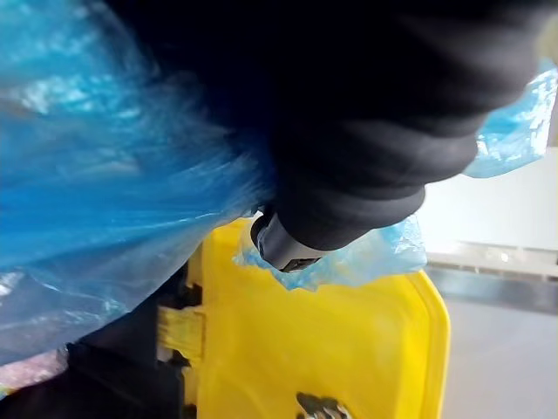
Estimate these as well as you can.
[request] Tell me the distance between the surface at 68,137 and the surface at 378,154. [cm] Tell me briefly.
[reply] approx 9.1 cm
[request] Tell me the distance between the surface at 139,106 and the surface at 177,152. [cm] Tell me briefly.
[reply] approx 1.9 cm
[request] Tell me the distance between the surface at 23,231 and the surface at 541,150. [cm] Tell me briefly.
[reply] approx 20.8 cm
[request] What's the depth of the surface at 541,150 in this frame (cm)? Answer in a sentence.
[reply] It's 11.5 cm away.
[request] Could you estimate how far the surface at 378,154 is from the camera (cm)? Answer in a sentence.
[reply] Its depth is about 6.5 cm.
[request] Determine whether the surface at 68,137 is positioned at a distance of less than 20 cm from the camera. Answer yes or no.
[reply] yes
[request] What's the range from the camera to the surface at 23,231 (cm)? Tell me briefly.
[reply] Roughly 9.1 cm from the viewpoint.
